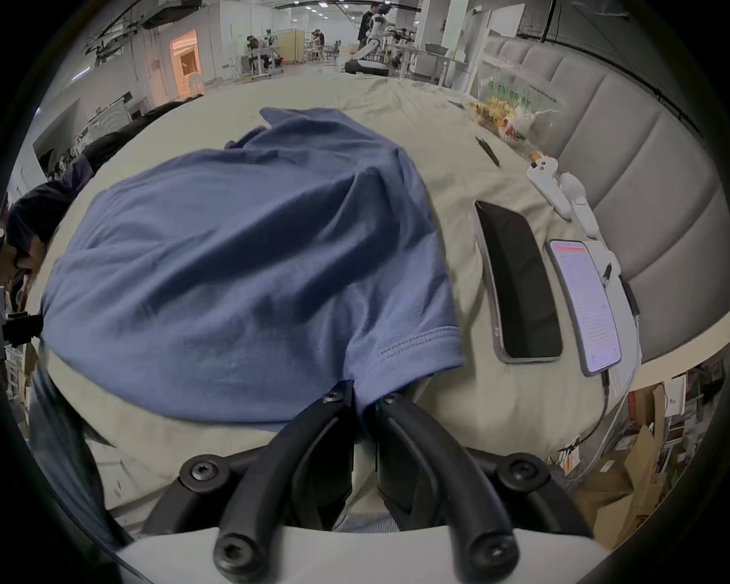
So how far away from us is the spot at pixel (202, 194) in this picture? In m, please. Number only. 0.182
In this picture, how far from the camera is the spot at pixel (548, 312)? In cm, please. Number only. 14.6
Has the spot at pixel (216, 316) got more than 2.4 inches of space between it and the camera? yes
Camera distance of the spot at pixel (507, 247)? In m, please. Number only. 0.172
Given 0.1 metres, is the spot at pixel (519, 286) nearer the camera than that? no
